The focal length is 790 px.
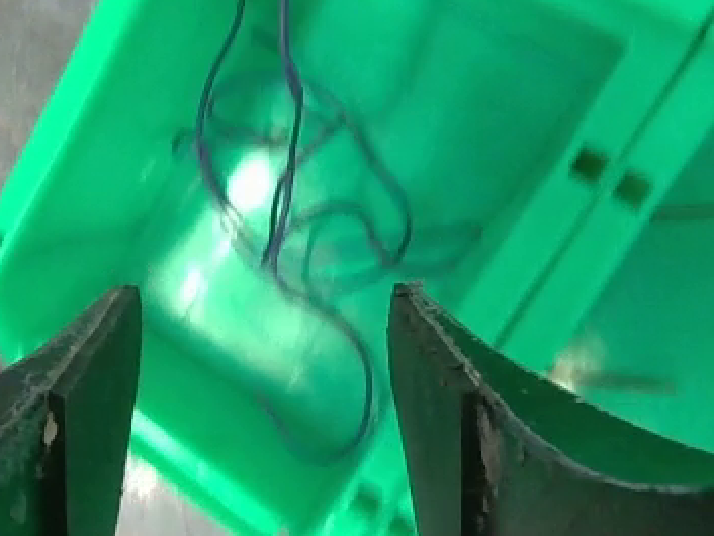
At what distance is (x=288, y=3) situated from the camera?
24.0cm

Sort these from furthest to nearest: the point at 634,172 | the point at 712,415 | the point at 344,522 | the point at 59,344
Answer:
the point at 712,415, the point at 344,522, the point at 634,172, the point at 59,344

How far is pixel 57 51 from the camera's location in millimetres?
267

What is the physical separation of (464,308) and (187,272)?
121 millimetres

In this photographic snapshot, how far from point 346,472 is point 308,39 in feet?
0.437

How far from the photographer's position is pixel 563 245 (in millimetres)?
169

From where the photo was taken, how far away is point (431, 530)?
119mm

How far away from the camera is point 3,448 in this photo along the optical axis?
0.076m

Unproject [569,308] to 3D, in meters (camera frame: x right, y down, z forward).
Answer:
(0.044, 0.008, 0.170)

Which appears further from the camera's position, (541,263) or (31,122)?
(31,122)

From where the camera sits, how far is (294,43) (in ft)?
0.815

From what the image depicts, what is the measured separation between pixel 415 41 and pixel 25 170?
123 mm

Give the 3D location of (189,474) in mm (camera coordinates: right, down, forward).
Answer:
(-49, 60, 231)

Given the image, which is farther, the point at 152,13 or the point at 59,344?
the point at 152,13

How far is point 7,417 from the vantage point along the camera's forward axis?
0.086m

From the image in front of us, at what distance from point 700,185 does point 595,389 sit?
0.066 meters

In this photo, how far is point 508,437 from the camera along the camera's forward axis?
84 millimetres
